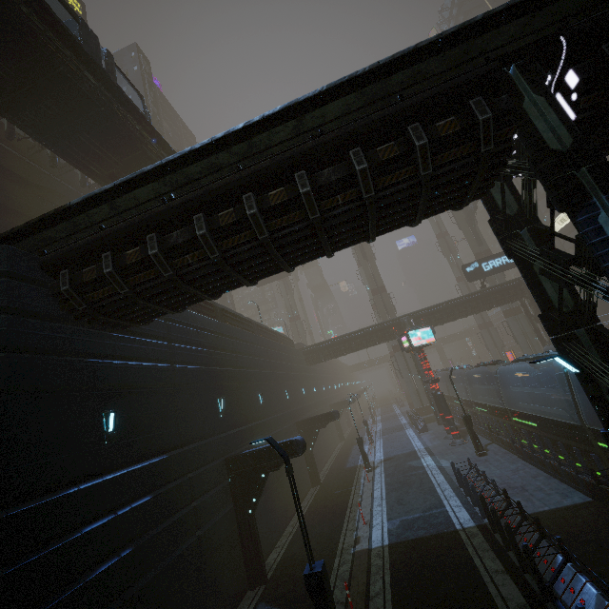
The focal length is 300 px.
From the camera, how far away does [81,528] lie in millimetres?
7121

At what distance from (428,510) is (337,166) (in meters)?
15.6

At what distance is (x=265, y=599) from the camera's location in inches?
442

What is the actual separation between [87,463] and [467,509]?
14689 mm

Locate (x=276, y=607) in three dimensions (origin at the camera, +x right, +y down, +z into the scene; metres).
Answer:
(-0.97, 10.51, 10.56)

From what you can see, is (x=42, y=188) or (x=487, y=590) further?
(x=42, y=188)

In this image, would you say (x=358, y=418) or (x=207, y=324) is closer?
(x=207, y=324)

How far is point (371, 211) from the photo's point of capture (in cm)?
739

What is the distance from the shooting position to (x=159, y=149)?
19.5m

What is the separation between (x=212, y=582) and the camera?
35.0 ft

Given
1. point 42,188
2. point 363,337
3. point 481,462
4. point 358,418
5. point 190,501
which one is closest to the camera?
point 190,501

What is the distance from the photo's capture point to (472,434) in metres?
19.7

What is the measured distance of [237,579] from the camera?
39.3 ft

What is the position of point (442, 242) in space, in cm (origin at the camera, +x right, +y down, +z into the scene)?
(2550, -1156, 5647)

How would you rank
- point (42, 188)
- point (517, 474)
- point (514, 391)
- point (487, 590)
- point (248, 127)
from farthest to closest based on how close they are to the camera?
point (42, 188), point (514, 391), point (517, 474), point (487, 590), point (248, 127)

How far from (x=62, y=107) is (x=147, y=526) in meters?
19.2

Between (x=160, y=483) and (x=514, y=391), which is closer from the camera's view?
(x=160, y=483)

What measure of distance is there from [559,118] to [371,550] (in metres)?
15.4

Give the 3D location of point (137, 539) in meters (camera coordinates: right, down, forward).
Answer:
(-4.67, 6.55, 8.51)

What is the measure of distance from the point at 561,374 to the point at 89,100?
2697cm

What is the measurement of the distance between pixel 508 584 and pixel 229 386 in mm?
13181

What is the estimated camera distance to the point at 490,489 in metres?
12.3

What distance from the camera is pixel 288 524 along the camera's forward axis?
57.7 feet
